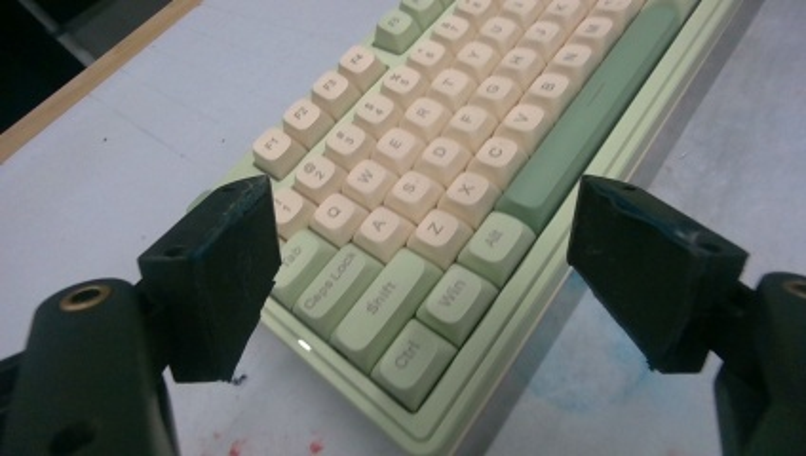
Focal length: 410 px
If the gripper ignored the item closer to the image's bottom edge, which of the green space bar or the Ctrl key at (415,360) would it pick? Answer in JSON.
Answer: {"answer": "the green space bar"}
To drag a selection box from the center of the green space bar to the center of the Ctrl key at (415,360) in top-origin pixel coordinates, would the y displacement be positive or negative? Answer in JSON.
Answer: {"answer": "positive"}
